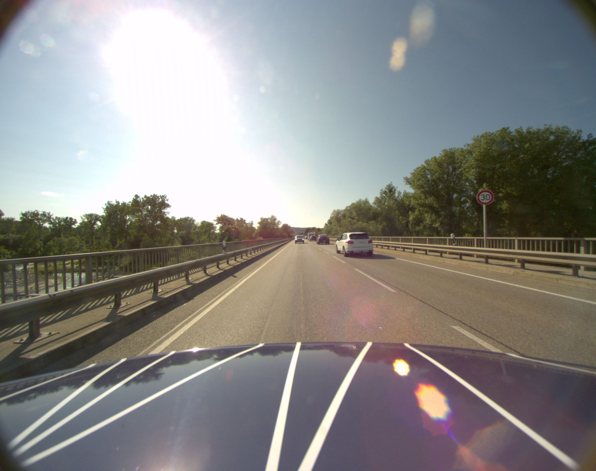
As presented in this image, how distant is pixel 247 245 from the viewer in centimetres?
1935

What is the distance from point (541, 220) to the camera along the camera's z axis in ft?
183

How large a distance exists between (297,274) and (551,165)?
75.4 m

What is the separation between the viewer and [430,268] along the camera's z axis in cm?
955

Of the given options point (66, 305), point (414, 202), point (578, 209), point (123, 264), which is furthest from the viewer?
point (414, 202)

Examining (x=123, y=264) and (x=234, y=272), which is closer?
(x=123, y=264)

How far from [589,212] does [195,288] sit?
78.1 m

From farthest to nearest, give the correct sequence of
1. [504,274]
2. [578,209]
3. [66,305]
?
[578,209], [504,274], [66,305]

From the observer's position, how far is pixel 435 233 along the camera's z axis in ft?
241

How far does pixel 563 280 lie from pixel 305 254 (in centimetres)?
1449

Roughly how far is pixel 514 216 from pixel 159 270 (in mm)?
71363

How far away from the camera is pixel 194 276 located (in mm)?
8149

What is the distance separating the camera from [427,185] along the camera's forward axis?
65.4 meters

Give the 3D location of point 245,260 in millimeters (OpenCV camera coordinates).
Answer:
(-3393, 1462, 13264)

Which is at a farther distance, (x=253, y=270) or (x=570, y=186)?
(x=570, y=186)

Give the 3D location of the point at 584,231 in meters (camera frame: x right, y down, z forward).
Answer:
(71.52, -1.60, 52.41)

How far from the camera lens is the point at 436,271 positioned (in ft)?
28.2

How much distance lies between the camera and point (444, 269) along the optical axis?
8.94 meters

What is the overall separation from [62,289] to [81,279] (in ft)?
1.46

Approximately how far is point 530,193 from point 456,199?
25478 millimetres

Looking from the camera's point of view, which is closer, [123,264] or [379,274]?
[123,264]

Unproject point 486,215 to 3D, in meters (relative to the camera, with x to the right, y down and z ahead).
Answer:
(48.61, -5.70, 54.29)

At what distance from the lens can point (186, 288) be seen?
6.44 metres
